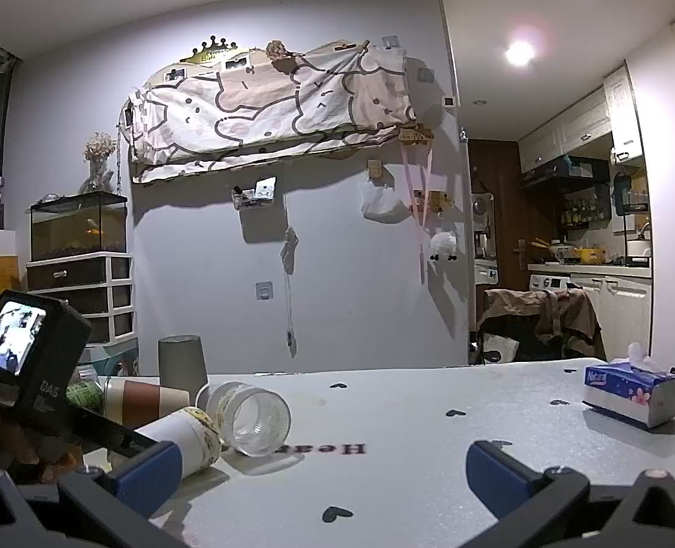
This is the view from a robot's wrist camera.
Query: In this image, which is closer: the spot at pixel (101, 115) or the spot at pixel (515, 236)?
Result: the spot at pixel (101, 115)
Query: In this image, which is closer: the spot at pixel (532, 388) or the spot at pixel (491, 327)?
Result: the spot at pixel (532, 388)
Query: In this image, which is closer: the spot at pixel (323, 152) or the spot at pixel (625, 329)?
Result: the spot at pixel (323, 152)
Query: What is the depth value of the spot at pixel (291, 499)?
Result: approximately 1.1 ft
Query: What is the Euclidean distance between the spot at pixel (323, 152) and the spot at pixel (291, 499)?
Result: approximately 3.9 ft
